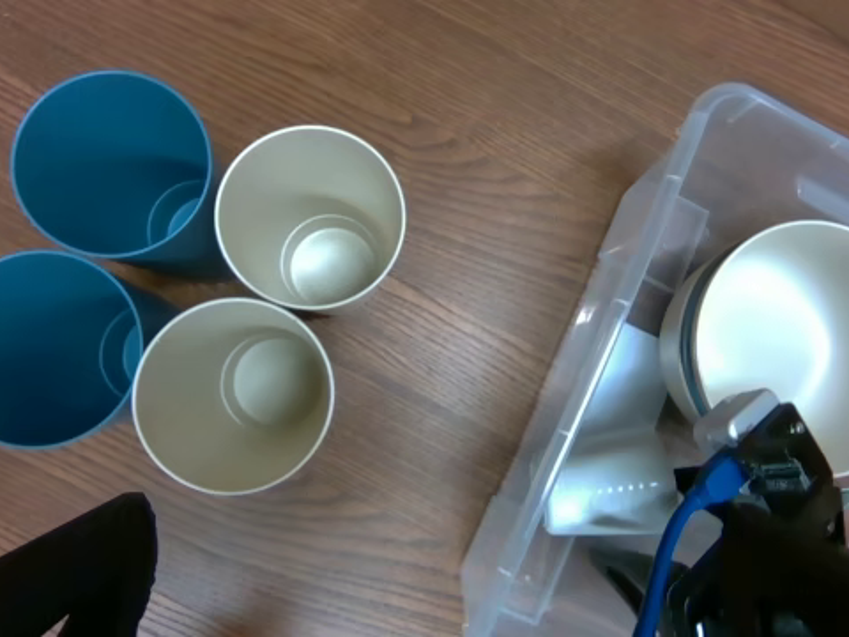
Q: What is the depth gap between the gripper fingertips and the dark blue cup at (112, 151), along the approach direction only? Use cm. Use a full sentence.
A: Depth-wise, along the approach, the dark blue cup at (112, 151) lies in front of the fingers by 27 centimeters.
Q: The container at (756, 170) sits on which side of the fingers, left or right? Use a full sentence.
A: For alignment with the container at (756, 170), the direction of travel is right.
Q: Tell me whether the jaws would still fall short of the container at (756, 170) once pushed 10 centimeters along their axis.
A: yes
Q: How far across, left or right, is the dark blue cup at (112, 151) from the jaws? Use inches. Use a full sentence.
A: The lateral offset of the dark blue cup at (112, 151) from the gripper fingertips is 7 inches left.
